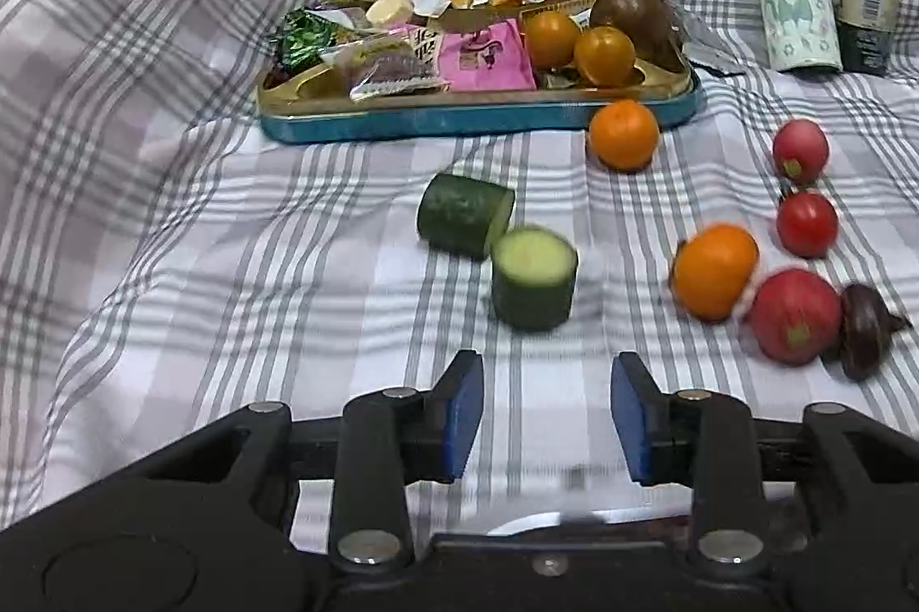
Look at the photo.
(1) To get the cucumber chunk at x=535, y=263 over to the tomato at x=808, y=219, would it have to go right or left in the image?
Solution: right
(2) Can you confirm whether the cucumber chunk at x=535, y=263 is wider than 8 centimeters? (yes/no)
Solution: no
